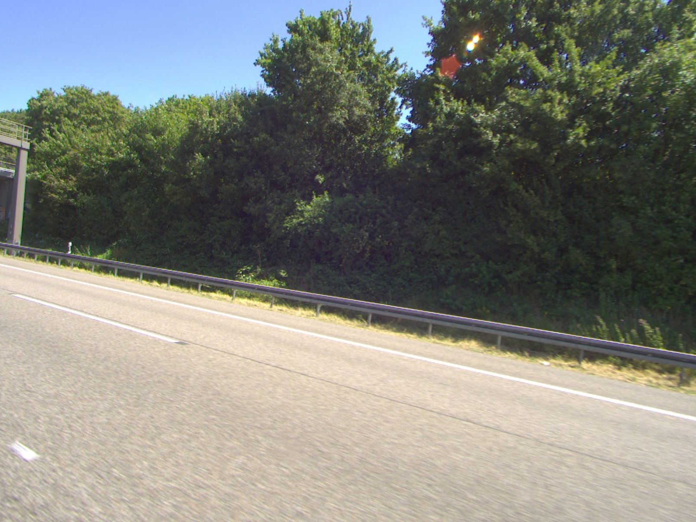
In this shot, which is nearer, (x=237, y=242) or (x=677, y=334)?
(x=677, y=334)

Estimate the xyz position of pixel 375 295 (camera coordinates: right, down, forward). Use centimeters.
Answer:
(108, 132, 1723)

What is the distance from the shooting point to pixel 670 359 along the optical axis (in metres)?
10.2

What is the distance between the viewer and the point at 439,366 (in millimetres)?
8662

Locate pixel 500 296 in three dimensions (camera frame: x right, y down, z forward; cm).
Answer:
(542, 121, 1559)

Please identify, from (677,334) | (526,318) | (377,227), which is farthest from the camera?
(377,227)

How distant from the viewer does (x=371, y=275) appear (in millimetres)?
18513

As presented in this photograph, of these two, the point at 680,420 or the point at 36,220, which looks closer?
the point at 680,420

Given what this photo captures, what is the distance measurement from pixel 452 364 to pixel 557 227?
8.81 m

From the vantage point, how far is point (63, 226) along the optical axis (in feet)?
98.3

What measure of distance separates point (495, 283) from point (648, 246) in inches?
202

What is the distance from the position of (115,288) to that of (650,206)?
18.5 meters

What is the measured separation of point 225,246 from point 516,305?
50.4ft

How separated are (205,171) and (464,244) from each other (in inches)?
555

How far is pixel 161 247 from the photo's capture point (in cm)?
2570

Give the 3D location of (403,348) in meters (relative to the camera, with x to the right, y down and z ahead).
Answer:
(1.30, 2.00, 10.23)

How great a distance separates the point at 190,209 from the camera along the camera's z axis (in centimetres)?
2539

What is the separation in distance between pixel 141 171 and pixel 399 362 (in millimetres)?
24204

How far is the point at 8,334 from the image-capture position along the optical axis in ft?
20.0

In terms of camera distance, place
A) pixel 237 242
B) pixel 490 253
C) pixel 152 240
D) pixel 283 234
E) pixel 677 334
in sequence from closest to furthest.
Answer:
pixel 677 334 → pixel 490 253 → pixel 283 234 → pixel 237 242 → pixel 152 240

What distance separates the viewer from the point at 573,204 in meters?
15.4

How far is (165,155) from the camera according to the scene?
27.1 m

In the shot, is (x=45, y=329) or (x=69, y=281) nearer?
(x=45, y=329)
